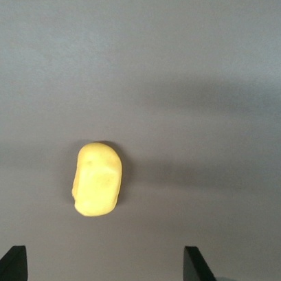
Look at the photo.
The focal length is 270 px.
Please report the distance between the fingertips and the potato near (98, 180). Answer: The distance separating the potato near (98, 180) from the fingertips is 5.5 inches.
